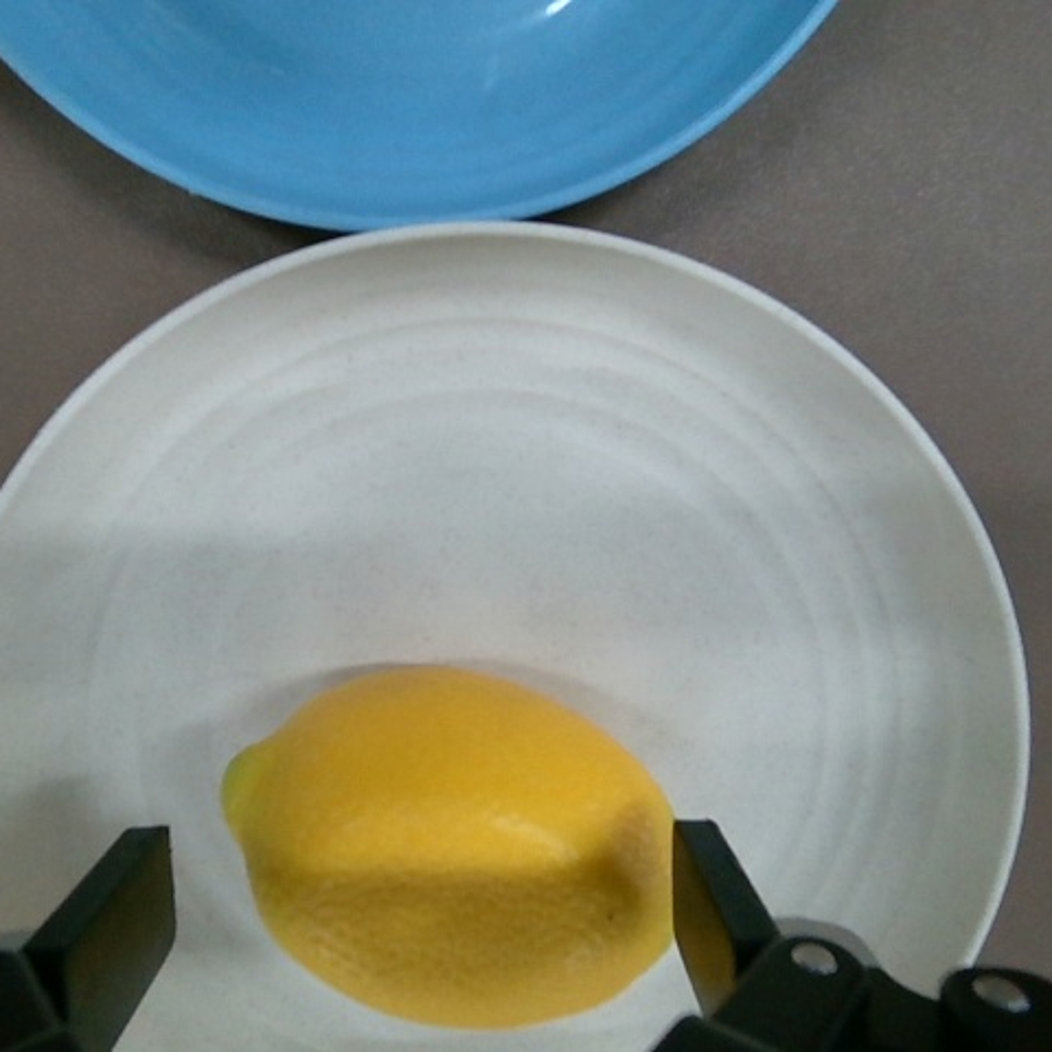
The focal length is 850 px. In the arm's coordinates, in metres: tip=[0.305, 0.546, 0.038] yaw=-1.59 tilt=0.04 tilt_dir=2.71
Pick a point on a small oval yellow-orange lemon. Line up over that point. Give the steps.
Small oval yellow-orange lemon: at (452, 844)
Spot straight below the gripper: (423, 838)
Error right in the image ≈ 0.007 m
Error up in the image ≈ 0.011 m
Image right, in the arm's axes = (cos(yaw), sin(yaw)) = (cos(-1.59), sin(-1.59)) = (-0.019, -1.000)
Image up, in the arm's axes = (-sin(yaw), cos(yaw)) = (1.000, -0.019)
Move = error right × image right + error up × image up = 0.007 × (-0.019, -1.000) + 0.011 × (1.000, -0.019) = (0.011, -0.007) m
Goal = tip + move = (0.305, 0.546) + (0.011, -0.007) = (0.316, 0.539) m
Length of the move = √(0.011² + (-0.007)²) = 0.013 m
Lined up before the move (within 0.02 m)? 0.013 < 0.02, so yes
